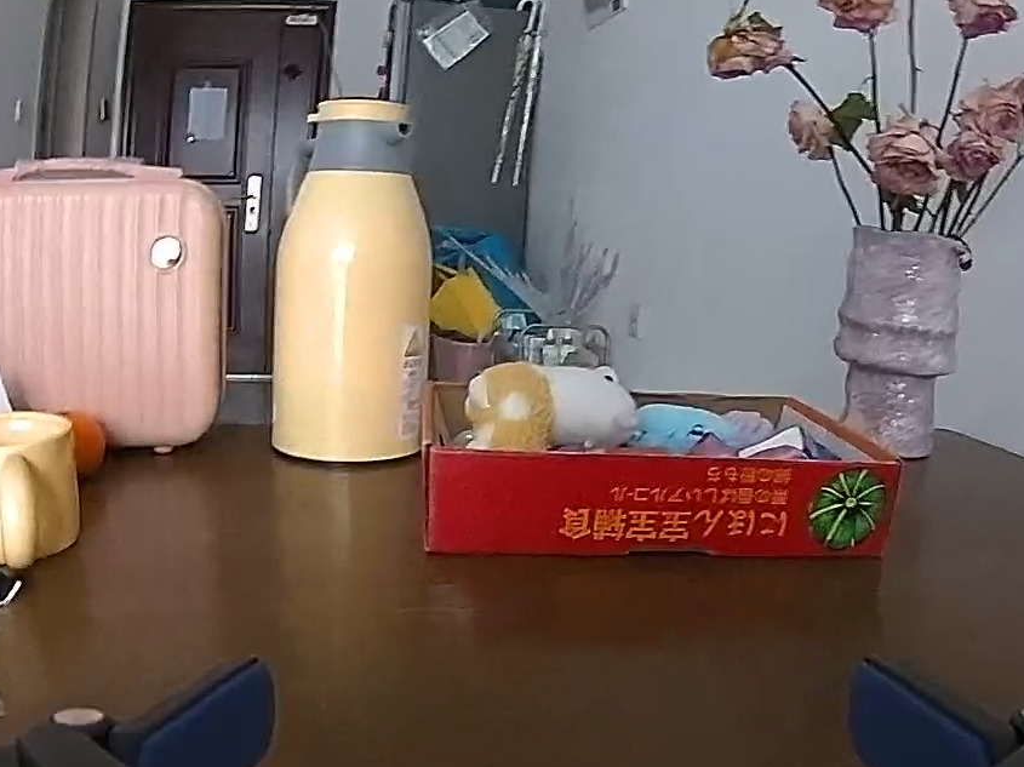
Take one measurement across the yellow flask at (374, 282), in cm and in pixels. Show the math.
Actual size ≈ 13.9 cm
Edges: (274, 277), (431, 285)
Size in the image = √((431 - 274)² + (285 - 277)²) = 157 px
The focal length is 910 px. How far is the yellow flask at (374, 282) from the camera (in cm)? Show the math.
Distance = focal length · actual size / size in the image = 910 · 13.9 / 157 = 80.6 cm
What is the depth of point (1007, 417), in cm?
103.2
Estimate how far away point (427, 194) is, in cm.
331.4
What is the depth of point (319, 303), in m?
0.74
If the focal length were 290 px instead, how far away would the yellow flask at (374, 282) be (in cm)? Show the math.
Distance = focal length · actual size / size in the image = 290 · 13.9 / 157 = 25.7 cm
